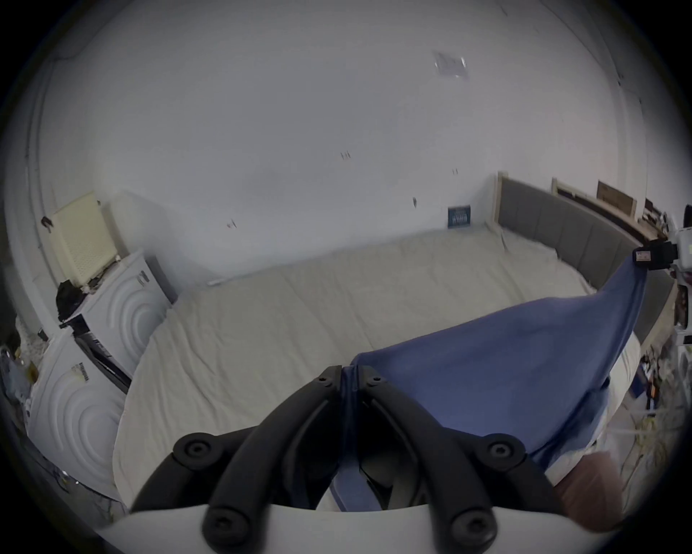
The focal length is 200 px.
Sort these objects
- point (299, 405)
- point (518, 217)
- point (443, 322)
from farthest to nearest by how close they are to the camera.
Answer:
point (518, 217) > point (443, 322) > point (299, 405)

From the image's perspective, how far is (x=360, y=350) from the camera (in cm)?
53.0

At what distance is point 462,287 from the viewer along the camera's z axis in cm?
66.8

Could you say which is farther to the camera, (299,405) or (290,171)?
(290,171)

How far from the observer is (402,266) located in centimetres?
83.5

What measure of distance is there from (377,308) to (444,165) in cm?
87.3

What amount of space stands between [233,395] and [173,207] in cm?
101.2

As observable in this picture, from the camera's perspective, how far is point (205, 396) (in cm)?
43.6

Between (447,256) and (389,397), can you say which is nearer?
(389,397)

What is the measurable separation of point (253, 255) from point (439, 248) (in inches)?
37.90

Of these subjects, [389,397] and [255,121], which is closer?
[389,397]

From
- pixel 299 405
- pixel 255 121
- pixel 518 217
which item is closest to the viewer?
pixel 299 405

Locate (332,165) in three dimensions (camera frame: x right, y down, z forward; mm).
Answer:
(-67, -525, 873)

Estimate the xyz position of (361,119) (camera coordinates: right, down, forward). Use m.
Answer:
(0.070, -0.728, 0.767)

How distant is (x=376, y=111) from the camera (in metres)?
0.750

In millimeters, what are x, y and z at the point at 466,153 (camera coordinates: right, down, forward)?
(682, -703, 895)

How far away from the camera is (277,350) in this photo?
22.08 inches

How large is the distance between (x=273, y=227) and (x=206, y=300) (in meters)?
0.498

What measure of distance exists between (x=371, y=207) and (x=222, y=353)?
0.923 m

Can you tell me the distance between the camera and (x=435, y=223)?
111.0cm

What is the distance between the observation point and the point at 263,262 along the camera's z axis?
1079 millimetres

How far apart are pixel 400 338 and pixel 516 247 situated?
800mm

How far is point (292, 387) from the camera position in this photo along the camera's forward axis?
45.9cm
